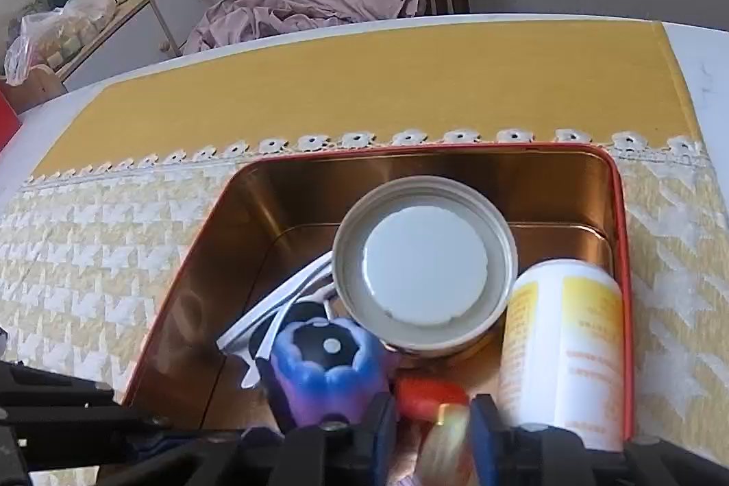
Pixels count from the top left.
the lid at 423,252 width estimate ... 7.5 cm
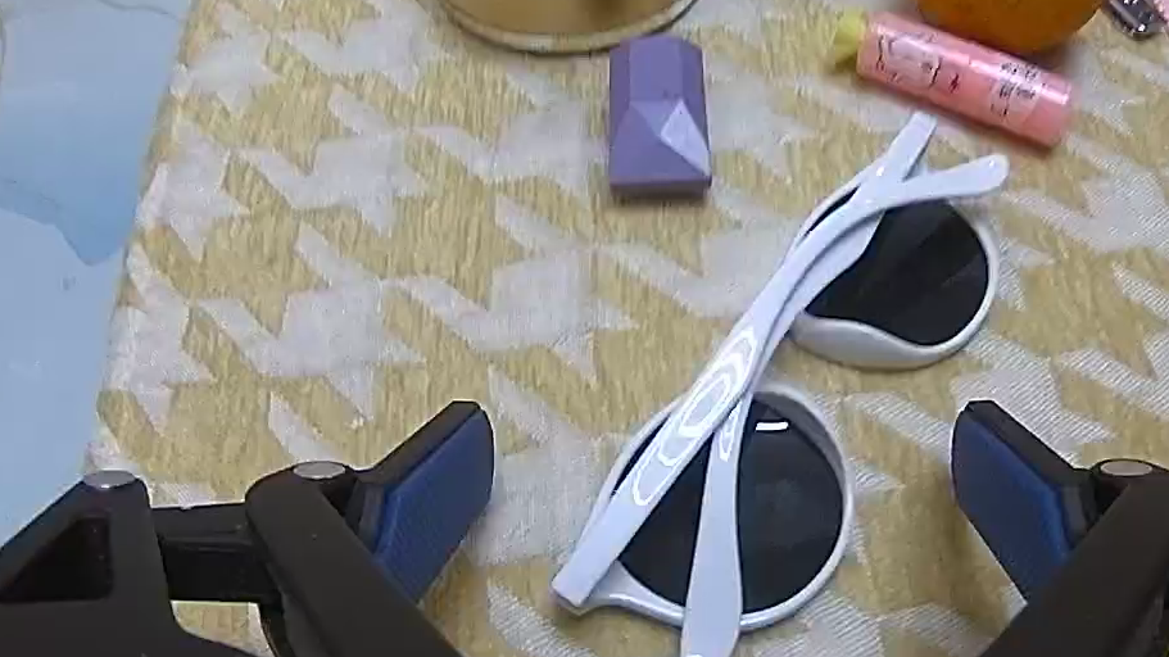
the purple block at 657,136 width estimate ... 2.1 cm
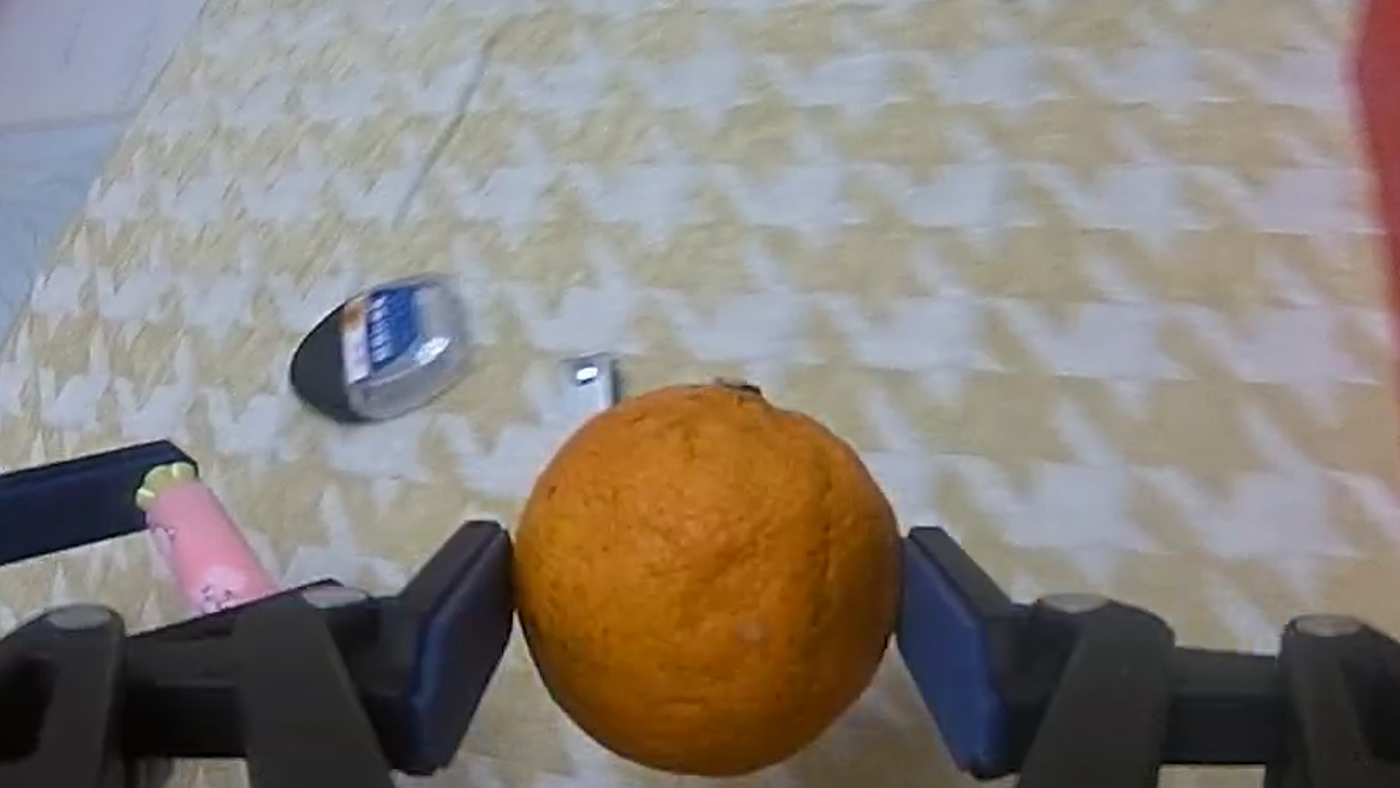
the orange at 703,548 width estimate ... 4.5 cm
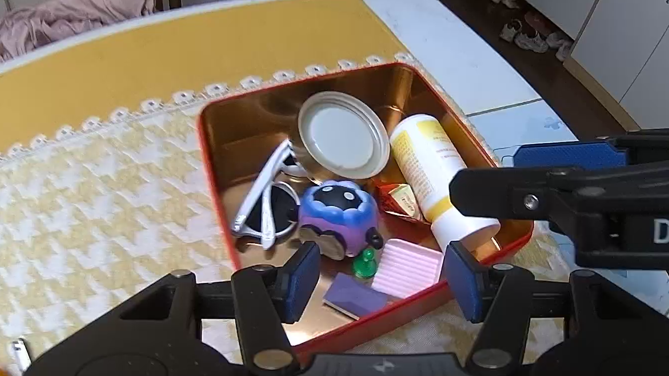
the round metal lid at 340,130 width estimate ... 7.6 cm
